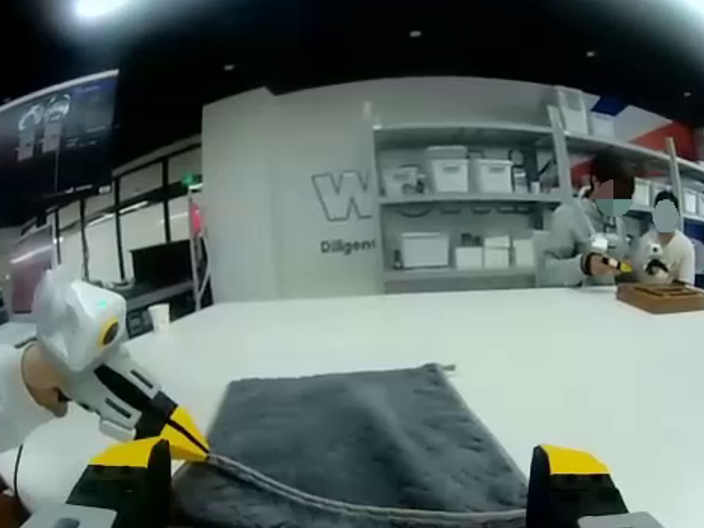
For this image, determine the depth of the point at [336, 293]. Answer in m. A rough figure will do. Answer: 3.0
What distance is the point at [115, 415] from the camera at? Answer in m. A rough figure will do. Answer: 0.2
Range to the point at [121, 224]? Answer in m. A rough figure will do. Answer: 3.7
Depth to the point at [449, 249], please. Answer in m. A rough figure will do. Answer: 2.7
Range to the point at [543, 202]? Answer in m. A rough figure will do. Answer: 2.6
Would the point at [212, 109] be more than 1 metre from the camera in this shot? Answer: yes
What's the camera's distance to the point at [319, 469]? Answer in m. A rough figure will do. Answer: 0.3
